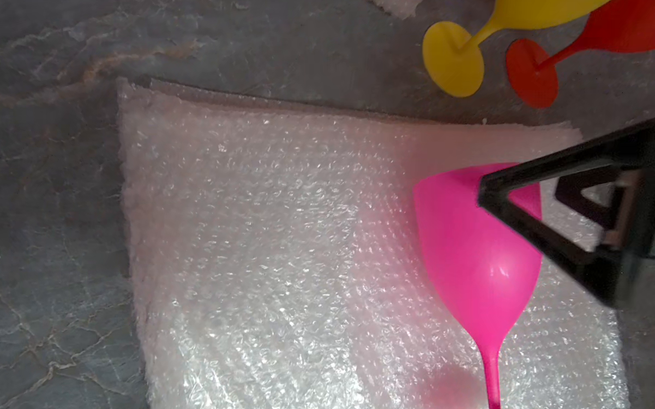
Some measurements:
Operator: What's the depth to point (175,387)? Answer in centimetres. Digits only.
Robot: 20.6
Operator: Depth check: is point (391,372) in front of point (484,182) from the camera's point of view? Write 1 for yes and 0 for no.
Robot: 0
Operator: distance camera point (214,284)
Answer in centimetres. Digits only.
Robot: 22.4
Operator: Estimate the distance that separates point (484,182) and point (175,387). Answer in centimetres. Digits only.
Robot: 20.7
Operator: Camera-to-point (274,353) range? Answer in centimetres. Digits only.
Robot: 22.9
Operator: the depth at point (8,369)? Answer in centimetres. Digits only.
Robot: 19.6
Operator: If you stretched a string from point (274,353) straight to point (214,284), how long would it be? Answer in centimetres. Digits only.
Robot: 5.7
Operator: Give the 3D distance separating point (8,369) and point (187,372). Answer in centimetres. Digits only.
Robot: 10.4
